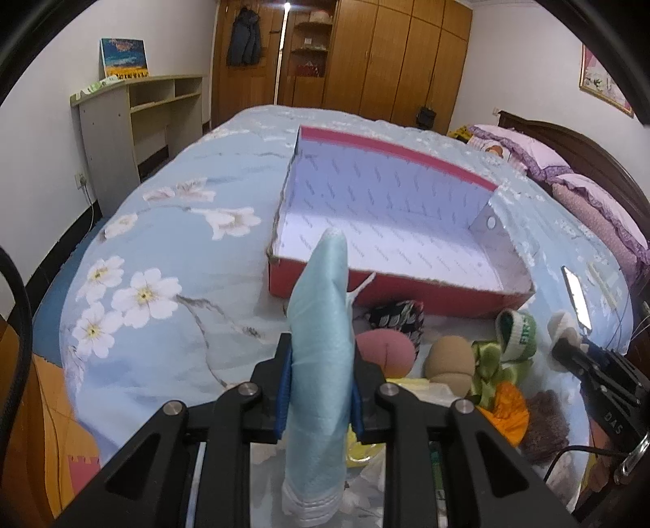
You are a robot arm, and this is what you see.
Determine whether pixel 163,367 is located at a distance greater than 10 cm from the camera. Yes.
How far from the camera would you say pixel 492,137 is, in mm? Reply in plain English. From where the picture was taken, pixel 492,137 is about 1102 mm away.
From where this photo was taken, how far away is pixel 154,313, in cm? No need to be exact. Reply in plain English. The camera sees pixel 154,313 at a depth of 17 cm.
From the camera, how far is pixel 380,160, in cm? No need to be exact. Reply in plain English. From where the picture was taken, pixel 380,160 is about 27 cm away.
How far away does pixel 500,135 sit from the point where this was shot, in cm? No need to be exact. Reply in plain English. The distance from the camera to pixel 500,135 is 103 cm.
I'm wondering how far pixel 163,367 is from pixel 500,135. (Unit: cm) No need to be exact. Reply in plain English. Going straight from pixel 500,135 to pixel 163,367 covers 183 cm.
